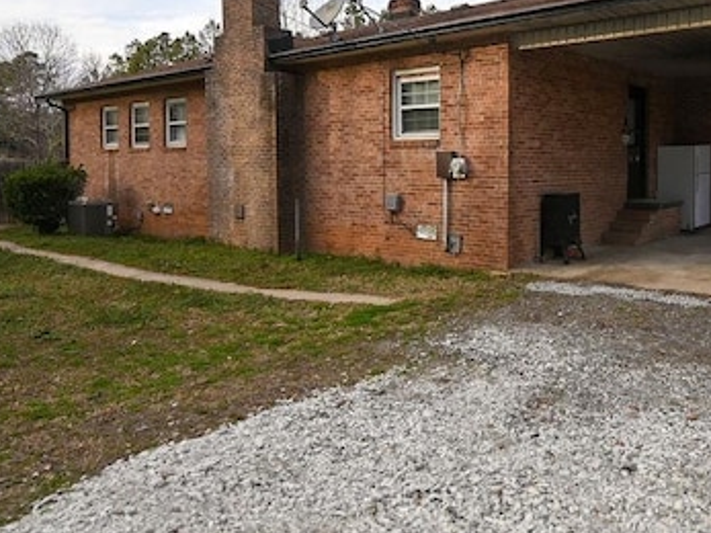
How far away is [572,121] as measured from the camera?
967 cm

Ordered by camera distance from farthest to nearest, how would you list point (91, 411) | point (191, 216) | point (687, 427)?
point (191, 216)
point (91, 411)
point (687, 427)

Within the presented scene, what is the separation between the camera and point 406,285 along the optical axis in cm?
866

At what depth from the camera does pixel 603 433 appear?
3.72m

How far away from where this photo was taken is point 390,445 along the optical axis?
12.4 feet

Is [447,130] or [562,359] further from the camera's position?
[447,130]

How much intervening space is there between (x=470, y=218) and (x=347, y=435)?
224 inches

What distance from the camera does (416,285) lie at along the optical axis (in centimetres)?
861

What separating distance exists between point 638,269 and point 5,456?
7181mm

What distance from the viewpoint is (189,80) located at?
45.5 ft

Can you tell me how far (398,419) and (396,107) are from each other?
682 centimetres

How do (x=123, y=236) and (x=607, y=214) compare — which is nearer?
(x=607, y=214)

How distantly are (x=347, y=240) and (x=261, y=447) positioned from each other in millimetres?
7382

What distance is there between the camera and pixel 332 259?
11.0 meters

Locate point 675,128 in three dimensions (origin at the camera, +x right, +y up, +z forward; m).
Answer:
(6.43, 2.77, 12.56)

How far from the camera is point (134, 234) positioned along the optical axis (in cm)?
1589

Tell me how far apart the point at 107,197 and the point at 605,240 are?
12.0 m

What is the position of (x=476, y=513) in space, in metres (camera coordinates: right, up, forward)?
(0.54, -1.06, 2.97)

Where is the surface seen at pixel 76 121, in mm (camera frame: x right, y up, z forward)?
(-7119, 3803, 17994)

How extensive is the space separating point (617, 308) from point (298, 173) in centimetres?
664

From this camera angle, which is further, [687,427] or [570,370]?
[570,370]

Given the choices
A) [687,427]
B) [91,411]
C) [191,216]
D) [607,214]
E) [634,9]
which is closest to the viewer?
[687,427]

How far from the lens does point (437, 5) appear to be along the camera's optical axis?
31901mm
